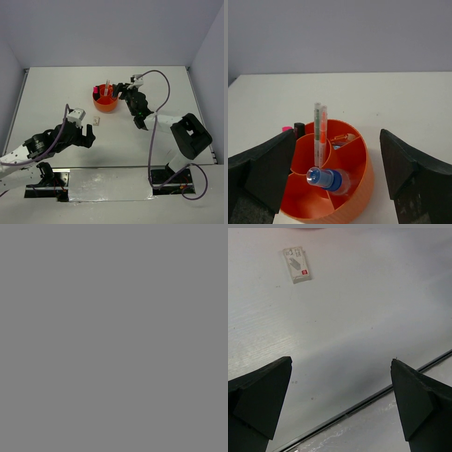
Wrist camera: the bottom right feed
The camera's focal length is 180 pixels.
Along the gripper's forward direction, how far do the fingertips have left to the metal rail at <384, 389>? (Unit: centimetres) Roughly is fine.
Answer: around 6 cm
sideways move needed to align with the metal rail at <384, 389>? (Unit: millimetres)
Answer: right 75 mm
